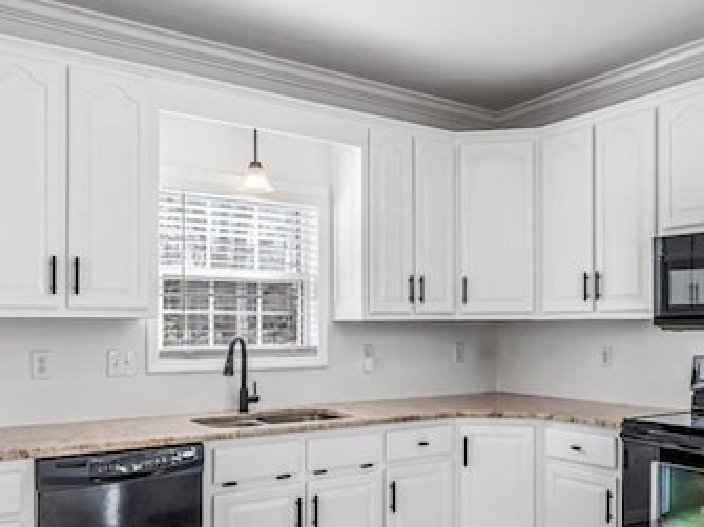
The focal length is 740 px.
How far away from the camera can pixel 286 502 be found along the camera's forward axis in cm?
311

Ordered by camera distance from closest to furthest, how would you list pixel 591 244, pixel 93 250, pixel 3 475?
pixel 3 475, pixel 93 250, pixel 591 244

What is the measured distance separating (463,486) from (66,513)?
1941 mm

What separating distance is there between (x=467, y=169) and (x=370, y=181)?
601 mm

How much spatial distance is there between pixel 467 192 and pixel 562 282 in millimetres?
730

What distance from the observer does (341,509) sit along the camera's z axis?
3277 millimetres

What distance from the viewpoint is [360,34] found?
11.7ft

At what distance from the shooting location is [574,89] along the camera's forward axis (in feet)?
14.1

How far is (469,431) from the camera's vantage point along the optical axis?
3.68 m

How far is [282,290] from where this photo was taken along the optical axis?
4001 millimetres

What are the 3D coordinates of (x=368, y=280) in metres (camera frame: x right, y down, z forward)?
(0.09, 0.09, 3.86)

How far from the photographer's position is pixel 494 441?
144 inches

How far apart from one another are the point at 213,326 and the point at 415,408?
1123mm

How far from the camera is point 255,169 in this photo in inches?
144

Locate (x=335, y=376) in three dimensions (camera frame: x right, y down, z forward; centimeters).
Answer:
(-9, 63, 405)

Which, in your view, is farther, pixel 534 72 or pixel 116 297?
pixel 534 72

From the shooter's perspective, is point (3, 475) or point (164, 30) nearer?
point (3, 475)

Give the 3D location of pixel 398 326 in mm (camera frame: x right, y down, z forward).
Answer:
(275, 376, 4306)

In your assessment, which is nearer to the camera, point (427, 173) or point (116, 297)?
point (116, 297)

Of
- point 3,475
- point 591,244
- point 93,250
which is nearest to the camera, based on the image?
point 3,475

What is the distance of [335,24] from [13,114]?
1.43m

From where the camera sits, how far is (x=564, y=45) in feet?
12.1

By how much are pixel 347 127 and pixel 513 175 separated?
3.15 feet
